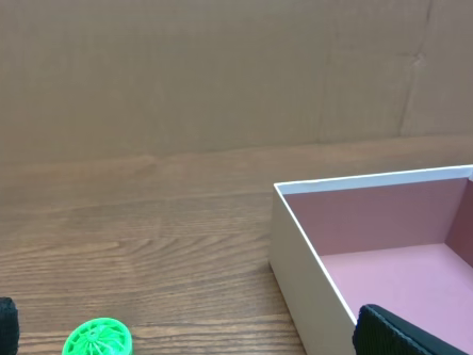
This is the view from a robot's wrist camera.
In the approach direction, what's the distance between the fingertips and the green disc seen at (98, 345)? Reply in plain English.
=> Looking down the gripper's axis, the fingertips are behind the green disc seen at (98, 345) by 10.5cm.
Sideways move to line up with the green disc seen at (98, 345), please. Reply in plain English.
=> Measured left/right from the fingertips, the green disc seen at (98, 345) sits 6.5cm left.
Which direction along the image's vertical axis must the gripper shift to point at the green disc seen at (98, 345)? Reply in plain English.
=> For the jaws to point directly at the green disc seen at (98, 345), the camera frame direction is down.
